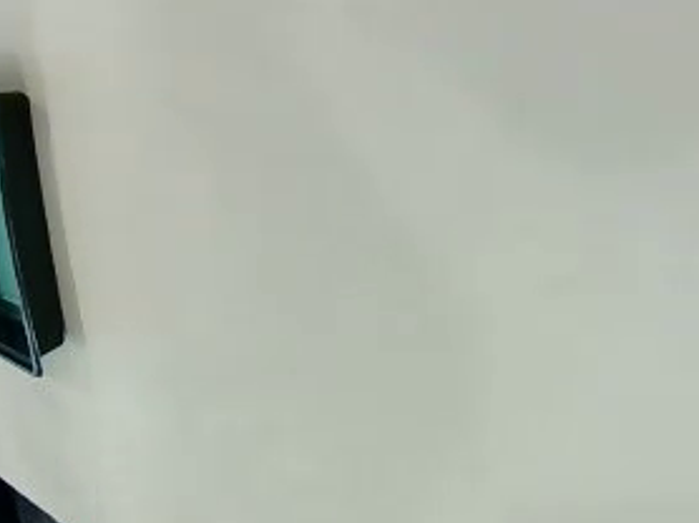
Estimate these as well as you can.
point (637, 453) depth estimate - 11.2 in
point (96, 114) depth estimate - 18.3 in
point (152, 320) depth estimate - 19.0 in
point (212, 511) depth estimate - 19.6 in
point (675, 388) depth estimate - 10.6 in
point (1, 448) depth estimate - 29.2 in
